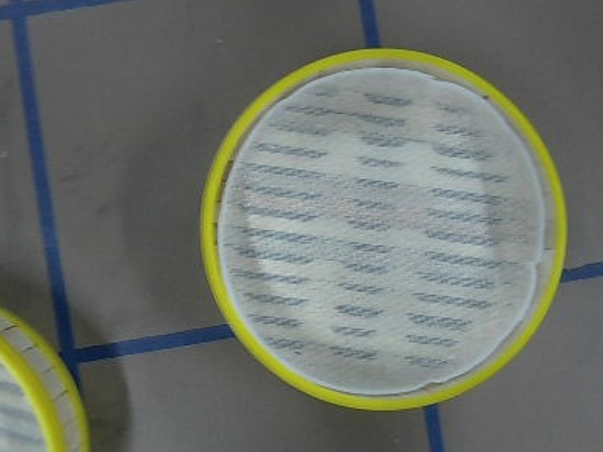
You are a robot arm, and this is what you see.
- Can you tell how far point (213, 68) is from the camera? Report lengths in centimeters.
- About 49.4 cm from the camera.
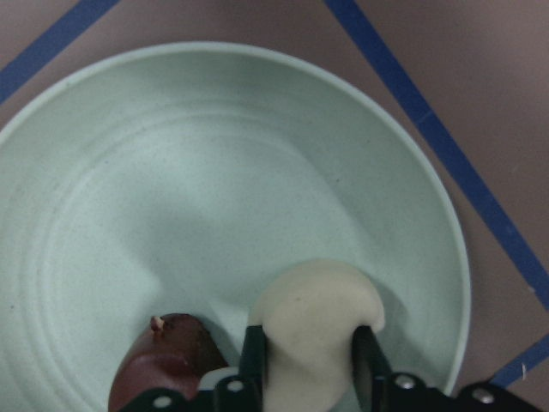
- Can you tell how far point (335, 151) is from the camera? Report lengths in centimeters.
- About 16.1 cm from the camera.
